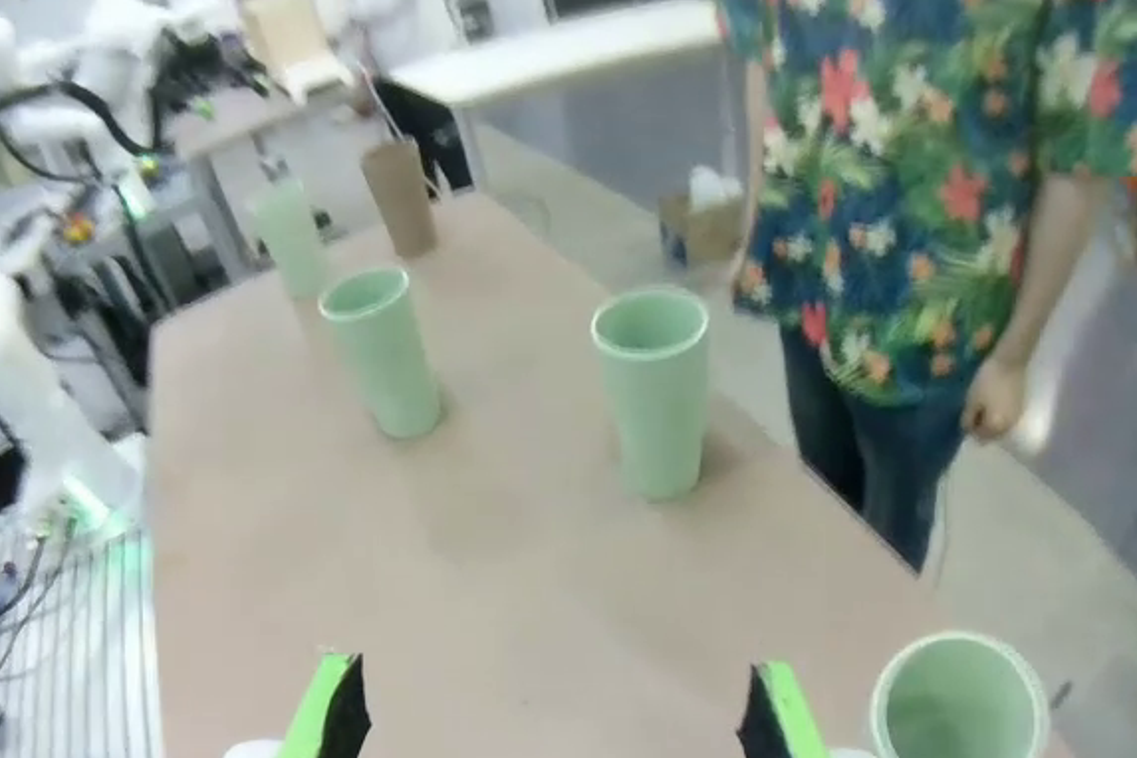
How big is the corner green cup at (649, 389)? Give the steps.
Real size: about 17.7 cm
Opposite edges: (649, 290), (649, 499)
Apparent size = 499 - 290 = 209 px
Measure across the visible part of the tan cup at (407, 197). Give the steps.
Real size: about 7.2 cm
Opposite edges: (378, 207), (425, 191)
Apparent size = sqrt((425 - 378)^2 + (207 - 191)^2) = 50 px
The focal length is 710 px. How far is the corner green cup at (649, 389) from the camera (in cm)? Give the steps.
Depth = focal length * real size / apparent size = 710 * 17.7 / 209 = 60.1 cm
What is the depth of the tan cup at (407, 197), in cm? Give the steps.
Depth = focal length * real size / apparent size = 710 * 7.2 / 50 = 102.2 cm
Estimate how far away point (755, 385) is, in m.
1.989
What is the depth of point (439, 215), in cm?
113.5
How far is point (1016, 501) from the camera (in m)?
1.488
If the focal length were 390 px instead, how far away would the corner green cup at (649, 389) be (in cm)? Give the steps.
Depth = focal length * real size / apparent size = 390 * 17.7 / 209 = 33.0 cm
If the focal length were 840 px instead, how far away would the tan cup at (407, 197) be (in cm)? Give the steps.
Depth = focal length * real size / apparent size = 840 * 7.2 / 50 = 121.0 cm
